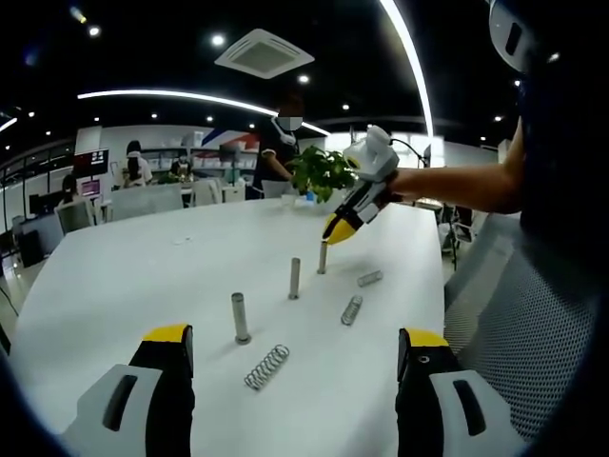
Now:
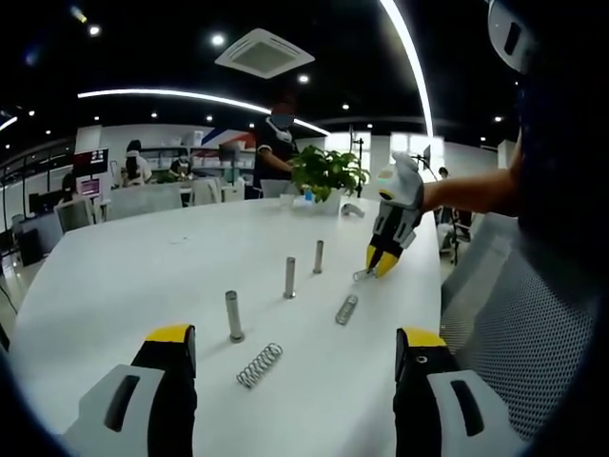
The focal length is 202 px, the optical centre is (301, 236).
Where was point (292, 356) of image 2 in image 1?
[299, 358]
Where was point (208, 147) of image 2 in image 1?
[209, 147]
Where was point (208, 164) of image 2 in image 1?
[209, 164]
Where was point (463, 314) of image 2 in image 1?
[467, 314]
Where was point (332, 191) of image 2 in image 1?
[334, 192]
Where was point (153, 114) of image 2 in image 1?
[153, 115]
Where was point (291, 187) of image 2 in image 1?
[292, 187]
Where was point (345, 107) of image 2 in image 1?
[346, 107]
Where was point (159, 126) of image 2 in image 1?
[159, 126]
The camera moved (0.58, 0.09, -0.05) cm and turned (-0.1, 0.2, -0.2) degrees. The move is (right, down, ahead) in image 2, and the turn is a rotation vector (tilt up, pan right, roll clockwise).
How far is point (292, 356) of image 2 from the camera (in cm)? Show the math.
In image 1: (299, 358)
Lens distortion: too large to triangulate
Estimated depth ≈ 17.2 cm
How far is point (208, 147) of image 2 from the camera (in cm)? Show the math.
In image 1: (209, 147)
Lens distortion: too large to triangulate
Estimated depth ≈ 418.6 cm
